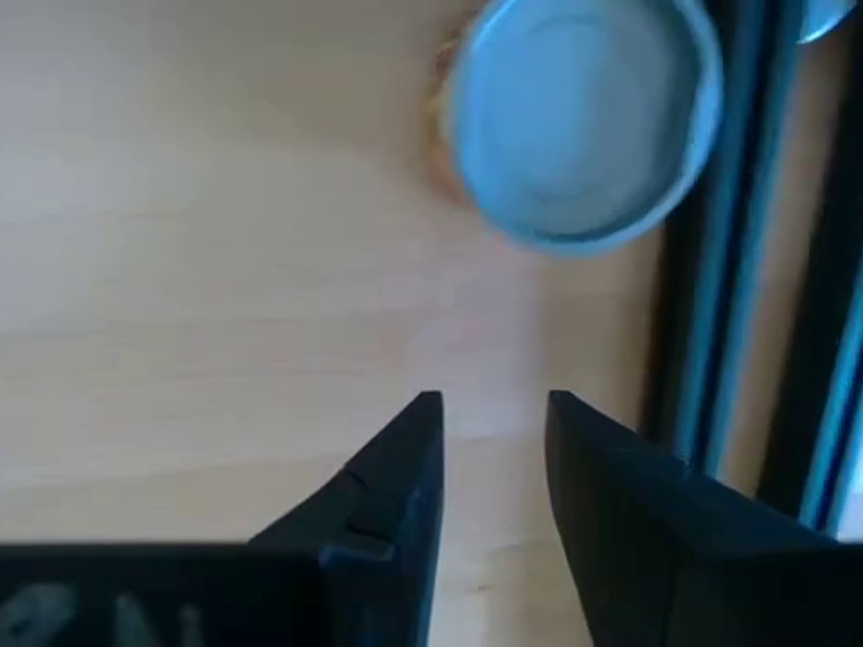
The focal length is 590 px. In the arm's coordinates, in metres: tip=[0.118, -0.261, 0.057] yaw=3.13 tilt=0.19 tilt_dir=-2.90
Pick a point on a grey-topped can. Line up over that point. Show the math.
Grey-topped can: at (583, 119)
Where the gripper would land: (428, 312)
Gap right in the picture ≈ 0.032 m
Gap up in the picture ≈ 0.054 m
Picture right, in the arm's axes = (cos(yaw), sin(yaw)) = (cos(3.13), sin(3.13)) = (-1.000, 0.012)
Picture up, in the arm's axes = (-sin(yaw), cos(yaw)) = (-0.012, -1.000)
Move = gap right × picture right + gap up × picture up = 0.032 × (-1.000, 0.012) + 0.054 × (-0.012, -1.000) = (-0.033, -0.054) m
New position = tip + move = (0.118, -0.261) + (-0.033, -0.054) = (0.085, -0.315) m
Length of the move = √((-0.033)² + (-0.054)²) = 0.063 m
Already lined up (within 0.02 m)? 0.063 ≥ 0.02, so no
